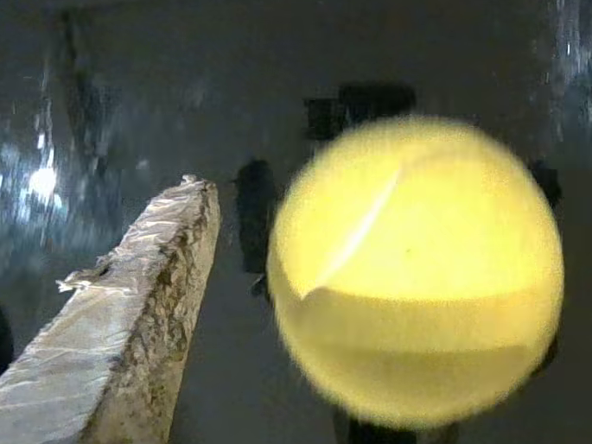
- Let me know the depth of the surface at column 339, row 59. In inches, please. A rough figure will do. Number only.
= 7
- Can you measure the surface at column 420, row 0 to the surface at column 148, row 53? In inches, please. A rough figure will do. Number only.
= 3
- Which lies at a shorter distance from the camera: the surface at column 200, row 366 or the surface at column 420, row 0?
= surface at column 420, row 0
